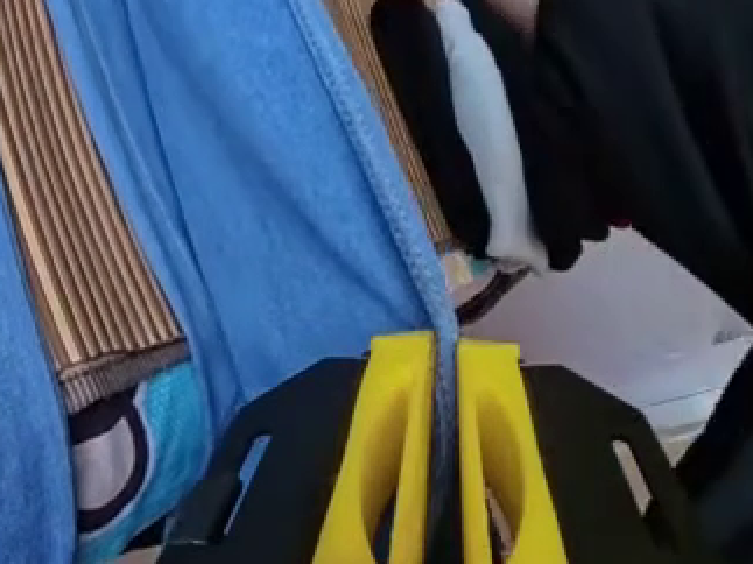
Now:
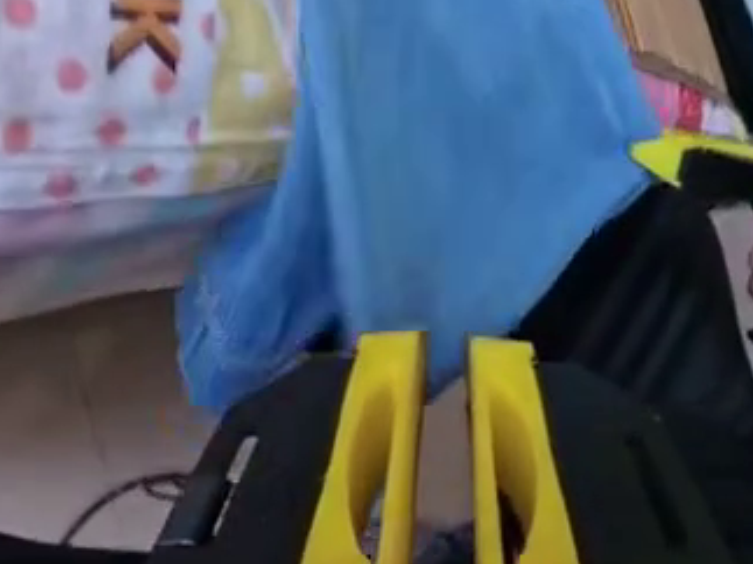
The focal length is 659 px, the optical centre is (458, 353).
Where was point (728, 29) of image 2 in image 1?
[442, 165]
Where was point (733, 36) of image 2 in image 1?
[447, 172]
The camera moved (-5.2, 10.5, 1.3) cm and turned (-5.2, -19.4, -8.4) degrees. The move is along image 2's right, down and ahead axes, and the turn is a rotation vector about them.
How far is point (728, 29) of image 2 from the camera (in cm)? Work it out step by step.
Match in image 1: (442, 165)
Lens distortion: too large to triangulate
Depth ≈ 68.8 cm
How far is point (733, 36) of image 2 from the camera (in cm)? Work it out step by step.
Match in image 1: (447, 172)
Lens distortion: too large to triangulate
Depth ≈ 69.0 cm
